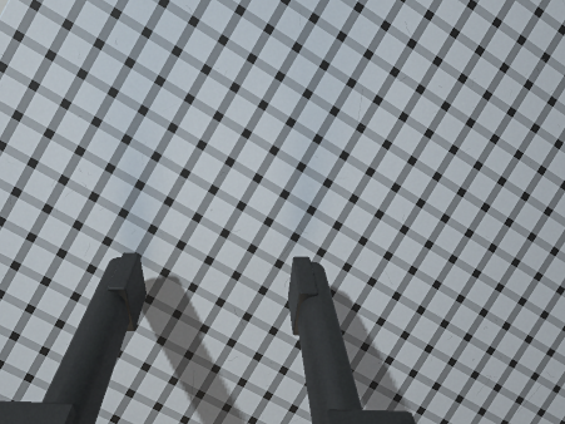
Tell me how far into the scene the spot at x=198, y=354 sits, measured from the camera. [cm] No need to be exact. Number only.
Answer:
17
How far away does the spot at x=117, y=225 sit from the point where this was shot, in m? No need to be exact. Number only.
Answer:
0.16
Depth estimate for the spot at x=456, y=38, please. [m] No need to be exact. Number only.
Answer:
0.18
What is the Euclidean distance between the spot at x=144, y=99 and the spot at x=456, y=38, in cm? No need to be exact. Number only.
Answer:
15
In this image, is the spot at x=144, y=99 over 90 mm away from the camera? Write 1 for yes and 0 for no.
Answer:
1
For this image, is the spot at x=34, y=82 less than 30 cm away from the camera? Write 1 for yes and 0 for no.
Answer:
1
